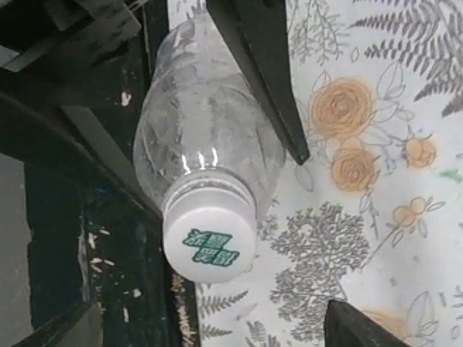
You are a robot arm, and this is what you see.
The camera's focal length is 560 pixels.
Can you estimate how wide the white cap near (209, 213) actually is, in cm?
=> Approximately 2.8 cm.
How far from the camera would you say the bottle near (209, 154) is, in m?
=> Approximately 0.195 m.
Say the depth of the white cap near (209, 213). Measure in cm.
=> Approximately 16.7 cm.
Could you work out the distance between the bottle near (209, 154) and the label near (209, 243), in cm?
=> Approximately 3.9 cm.
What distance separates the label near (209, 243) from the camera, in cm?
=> Approximately 17.2 cm.
